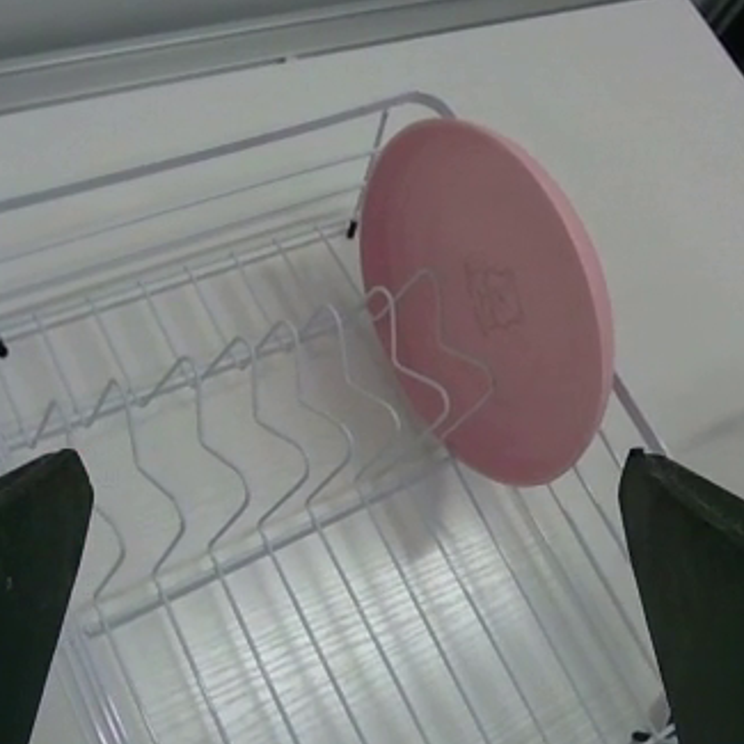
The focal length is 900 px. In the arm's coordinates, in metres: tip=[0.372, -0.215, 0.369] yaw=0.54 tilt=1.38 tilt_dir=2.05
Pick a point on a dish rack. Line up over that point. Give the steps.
Dish rack: pixel (360, 667)
Going straight down, the gripper lands at: (179, 726)
Gap right in the image ≈ 0.094 m
Gap up in the image ≈ 0.032 m
Image right, in the arm's axes = (cos(yaw), sin(yaw)) = (cos(0.54), sin(0.54)) = (0.858, 0.514)
Image up, in the arm's axes = (-sin(yaw), cos(yaw)) = (-0.514, 0.858)
Move = gap right × image right + gap up × image up = 0.094 × (0.858, 0.514) + 0.032 × (-0.514, 0.858) = (0.064, 0.076) m
New position = tip + move = (0.372, -0.215) + (0.064, 0.076) = (0.436, -0.139) m
Length of the move = √(0.064² + 0.076²) = 0.099 m
Lined up already (within 0.02 m)? 0.099 ≥ 0.02, so no
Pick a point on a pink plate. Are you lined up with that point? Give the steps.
Pink plate: pixel (477, 241)
Going straight down, the gripper lands at: (179, 726)
Gap right in the image ≈ 0.112 m
Gap up in the image ≈ 0.209 m
Image right, in the arm's axes = (cos(yaw), sin(yaw)) = (cos(0.54), sin(0.54)) = (0.858, 0.514)
Image up, in the arm's axes = (-sin(yaw), cos(yaw)) = (-0.514, 0.858)
Move = gap right × image right + gap up × image up = 0.112 × (0.858, 0.514) + 0.209 × (-0.514, 0.858) = (-0.011, 0.237) m
New position = tip + move = (0.372, -0.215) + (-0.011, 0.237) = (0.361, 0.022) m
Length of the move = √((-0.011)² + 0.237²) = 0.237 m
Lined up (within 0.02 m)? 0.237 ≥ 0.02, so no
